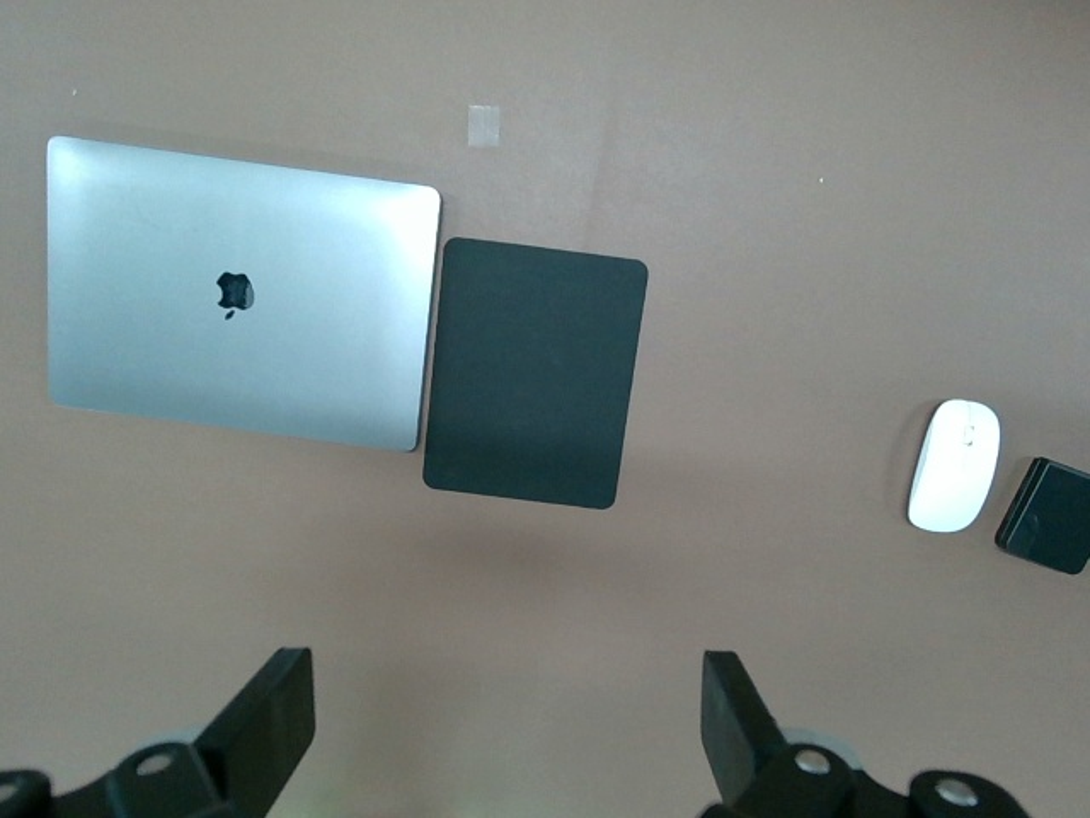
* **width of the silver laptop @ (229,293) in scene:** 207 millimetres
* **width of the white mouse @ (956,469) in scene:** 59 millimetres
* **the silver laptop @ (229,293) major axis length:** 300 millimetres
